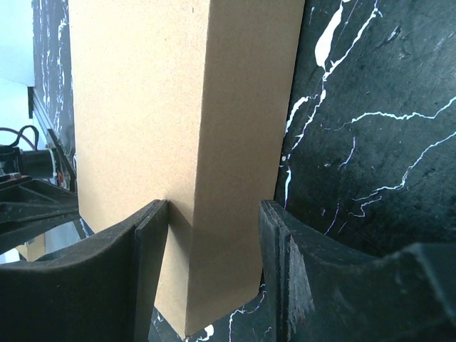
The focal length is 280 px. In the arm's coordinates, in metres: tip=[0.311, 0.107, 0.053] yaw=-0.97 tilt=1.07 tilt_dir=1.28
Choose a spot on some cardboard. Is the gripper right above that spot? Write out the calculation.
Cardboard: pixel (182, 81)
Going straight down, the gripper lands at: (213, 205)
Error right in the picture ≈ 0.004 m
Error up in the picture ≈ 0.060 m
Picture right, in the arm's axes = (cos(yaw), sin(yaw)) = (cos(-0.97), sin(-0.97)) = (0.565, -0.825)
Picture up, in the arm's axes = (-sin(yaw), cos(yaw)) = (0.825, 0.565)
Move = error right * picture right + error up * picture up = 0.004 * (0.565, -0.825) + 0.060 * (0.825, 0.565) = (0.052, 0.031) m
New position = tip + move = (0.311, 0.107) + (0.052, 0.031) = (0.363, 0.138) m
Length of the move = sqrt(0.052^2 + 0.031^2) = 0.061 m
Lined up (within 0.02 m)? 0.061 >= 0.02, so no
